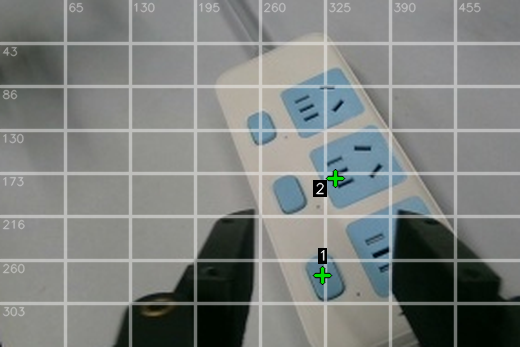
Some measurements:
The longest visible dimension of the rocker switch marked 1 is 19 mm.
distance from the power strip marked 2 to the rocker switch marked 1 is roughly 45 mm
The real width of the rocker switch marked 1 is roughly 12 mm.
